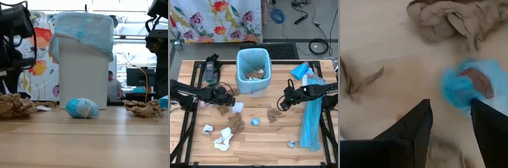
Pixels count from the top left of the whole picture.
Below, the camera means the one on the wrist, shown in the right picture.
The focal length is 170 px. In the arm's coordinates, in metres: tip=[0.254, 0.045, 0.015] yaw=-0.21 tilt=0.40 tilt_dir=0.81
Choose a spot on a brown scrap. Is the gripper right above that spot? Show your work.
Brown scrap: at (479, 84)
Spot straight below the gripper: (443, 101)
Gap right in the image ≈ 0.020 m
Gap up in the image ≈ 0.015 m
Image right, in the arm's axes = (cos(yaw), sin(yaw)) = (cos(-0.21), sin(-0.21)) = (0.978, -0.208)
Image up, in the arm's axes = (-sin(yaw), cos(yaw)) = (0.208, 0.978)
Move = gap right × image right + gap up × image up = 0.020 × (0.978, -0.208) + 0.015 × (0.208, 0.978) = (0.023, 0.011) m
Goal = tip + move = (0.254, 0.045) + (0.023, 0.011) = (0.277, 0.056) m
Length of the move = √(0.023² + 0.011²) = 0.025 m
Lined up (within 0.02 m)? 0.025 ≥ 0.02, so no
